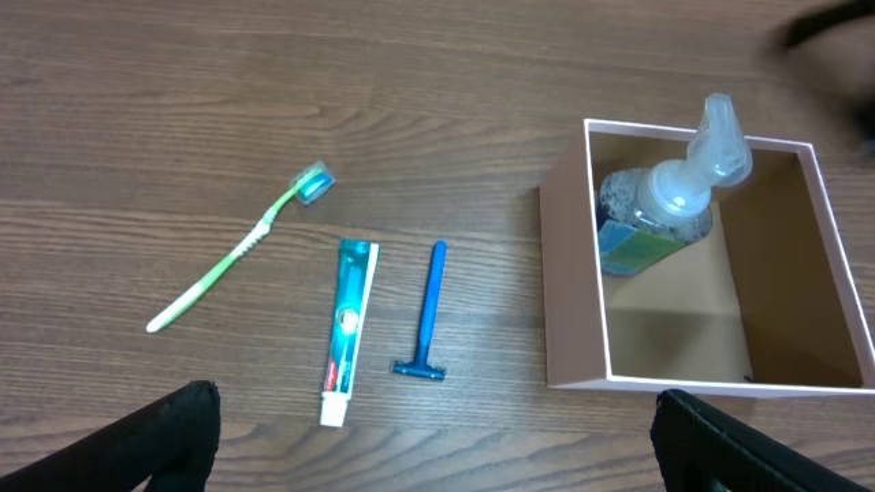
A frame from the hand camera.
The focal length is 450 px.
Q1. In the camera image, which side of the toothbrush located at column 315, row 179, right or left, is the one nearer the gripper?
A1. Right.

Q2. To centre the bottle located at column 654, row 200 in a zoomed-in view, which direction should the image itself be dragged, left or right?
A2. Left.

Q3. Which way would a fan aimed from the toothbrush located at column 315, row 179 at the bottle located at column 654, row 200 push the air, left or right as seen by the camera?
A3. Right.

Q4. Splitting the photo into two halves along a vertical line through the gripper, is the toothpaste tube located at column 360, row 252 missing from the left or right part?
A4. Right.

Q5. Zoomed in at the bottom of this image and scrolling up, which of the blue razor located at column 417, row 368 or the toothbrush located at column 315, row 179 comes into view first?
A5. The blue razor.

